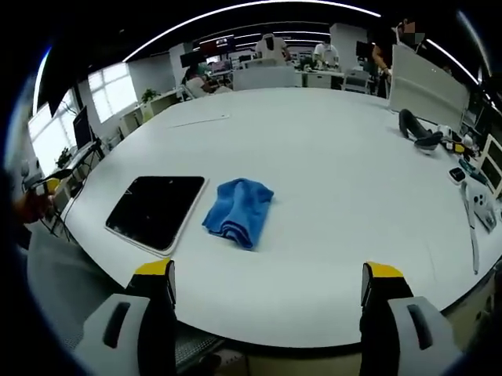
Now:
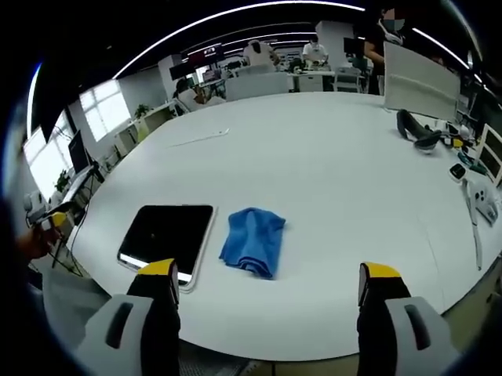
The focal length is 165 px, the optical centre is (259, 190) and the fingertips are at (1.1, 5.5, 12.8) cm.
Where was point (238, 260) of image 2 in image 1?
[220, 226]
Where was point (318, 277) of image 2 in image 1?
[303, 254]
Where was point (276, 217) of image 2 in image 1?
[264, 188]
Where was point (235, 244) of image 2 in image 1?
[220, 212]
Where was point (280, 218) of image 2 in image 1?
[268, 190]
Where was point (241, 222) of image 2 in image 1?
[229, 192]
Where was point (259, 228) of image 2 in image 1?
[246, 197]
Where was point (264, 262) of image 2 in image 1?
[245, 229]
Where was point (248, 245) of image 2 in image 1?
[232, 213]
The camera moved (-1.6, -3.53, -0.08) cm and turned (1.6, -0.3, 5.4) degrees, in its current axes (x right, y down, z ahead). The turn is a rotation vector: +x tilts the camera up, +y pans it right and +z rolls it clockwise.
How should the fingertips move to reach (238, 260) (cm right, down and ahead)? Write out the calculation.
Match in image 1: (220, 226)
Lens distortion: too large to triangulate
Depth by eye ~ 19.8 cm
Right of the camera ~ -2.8 cm
Down from the camera ~ 9.0 cm
From the fingertips = (right, down, depth) - fingertips = (-2.8, 9.0, 19.8) - (1.1, 5.5, 12.8) = (-3.9, 3.5, 7.0) cm
Between the fingers? no
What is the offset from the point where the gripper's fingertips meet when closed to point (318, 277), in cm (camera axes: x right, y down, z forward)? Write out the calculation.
Match in image 1: (303, 254)
Lens distortion: too large to triangulate
Depth by eye ~ 17.7 cm
Right of the camera ~ 7.5 cm
Down from the camera ~ 10.9 cm
From the fingertips = (right, down, depth) - fingertips = (7.5, 10.9, 17.7) - (1.1, 5.5, 12.8) = (6.4, 5.4, 4.9) cm
Between the fingers? no
